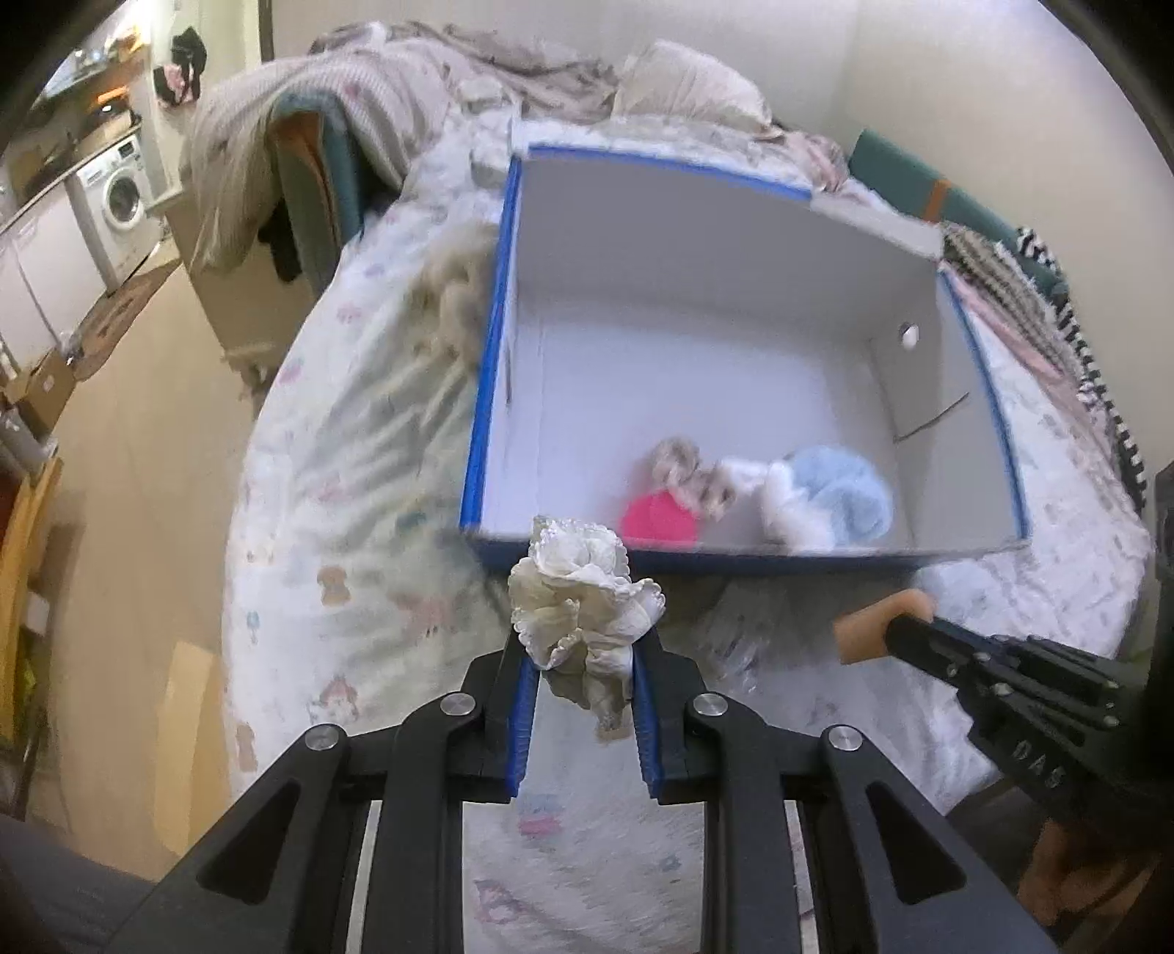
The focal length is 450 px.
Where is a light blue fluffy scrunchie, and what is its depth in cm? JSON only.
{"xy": [844, 492], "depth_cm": 22.4}
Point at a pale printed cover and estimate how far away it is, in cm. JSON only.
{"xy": [353, 470], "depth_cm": 27.4}
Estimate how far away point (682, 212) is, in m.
0.249
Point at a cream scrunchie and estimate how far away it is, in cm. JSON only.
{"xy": [580, 595], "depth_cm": 9.6}
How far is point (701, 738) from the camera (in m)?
0.072
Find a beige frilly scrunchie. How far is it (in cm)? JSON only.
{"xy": [690, 474], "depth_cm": 24.5}
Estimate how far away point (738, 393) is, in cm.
31.6
